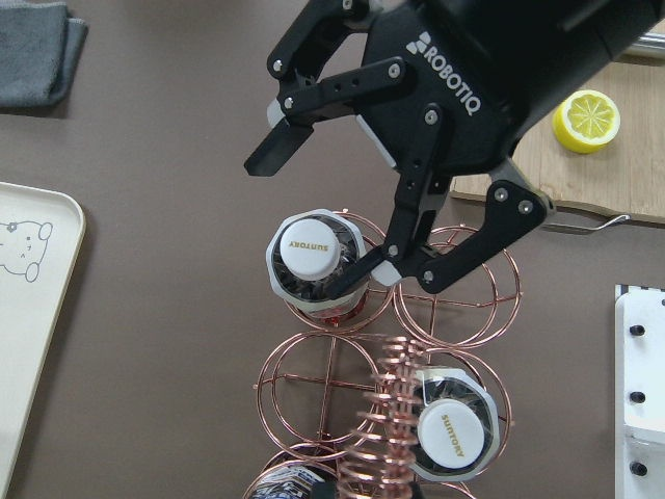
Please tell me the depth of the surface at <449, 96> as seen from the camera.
7.2 in
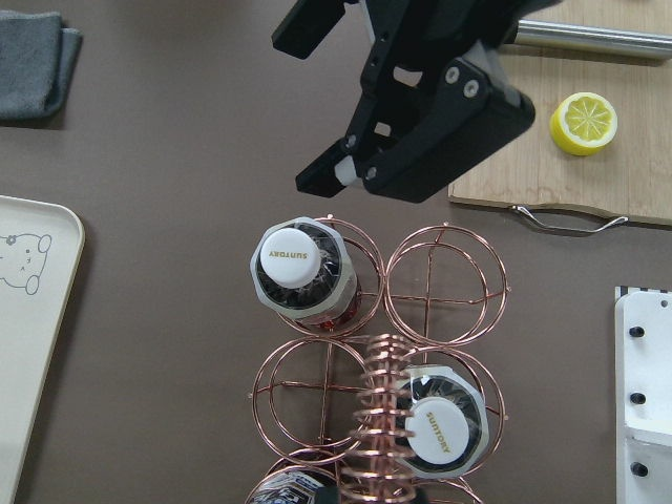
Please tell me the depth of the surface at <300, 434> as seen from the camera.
17.5 in
